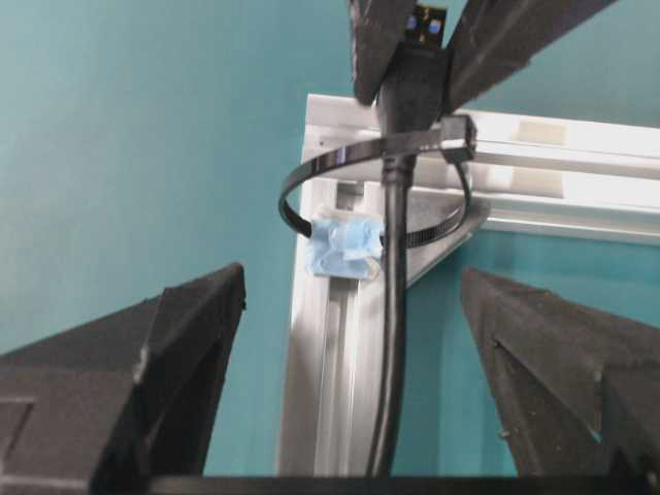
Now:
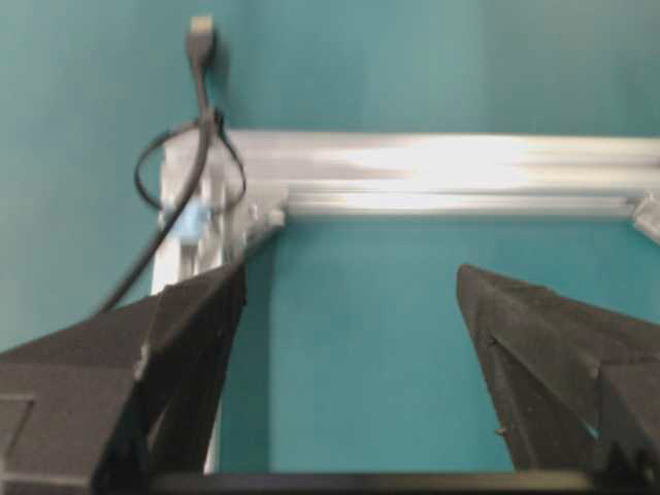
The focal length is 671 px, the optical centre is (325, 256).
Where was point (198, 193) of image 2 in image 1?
[360, 203]
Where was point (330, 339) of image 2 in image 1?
hidden
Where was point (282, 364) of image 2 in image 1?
[458, 467]
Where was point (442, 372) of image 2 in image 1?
out of view
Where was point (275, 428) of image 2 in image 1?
out of view
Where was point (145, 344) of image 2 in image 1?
on the gripper
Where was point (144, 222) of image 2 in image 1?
[261, 221]
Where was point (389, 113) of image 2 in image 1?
[628, 72]
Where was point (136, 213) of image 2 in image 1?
[249, 206]
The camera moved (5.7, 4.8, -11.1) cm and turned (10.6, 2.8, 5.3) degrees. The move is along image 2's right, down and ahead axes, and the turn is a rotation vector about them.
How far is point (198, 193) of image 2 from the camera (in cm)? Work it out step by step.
Match in image 1: (360, 203)
Lens distortion: small
With the camera's turn undone = (360, 203) rotated by (-10.6, -2.8, -5.3) degrees = (328, 326)
Parallax in y = 326 - 193 = 133 px
Pixels from centre = 326 - 256 = 70 px
Depth = (focal length · move down - pixels from centre · move ahead) / parallax = (671 · 4.8 - 70 · (-11.1)) / 133 = (3220.8 - (-777)) / 133 = 3997.8 / 133 = 30.1 cm
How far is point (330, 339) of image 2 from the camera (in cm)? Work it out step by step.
Match in image 1: hidden, so can't triangulate
Depth ≈ 30.6 cm
